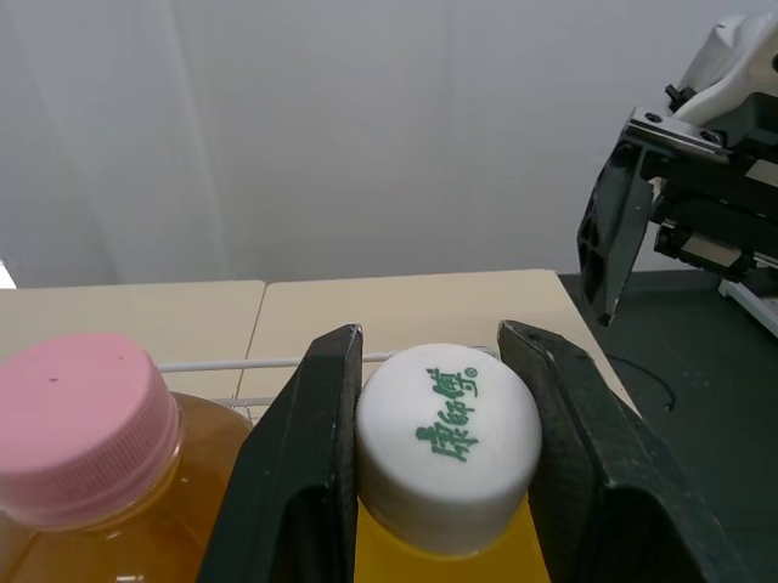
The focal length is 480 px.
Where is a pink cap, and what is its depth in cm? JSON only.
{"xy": [88, 406], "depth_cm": 7.7}
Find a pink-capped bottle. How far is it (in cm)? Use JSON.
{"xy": [117, 462], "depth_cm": 7.6}
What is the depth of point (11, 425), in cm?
7.4
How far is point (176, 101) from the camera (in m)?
0.892
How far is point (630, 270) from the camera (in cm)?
14.2
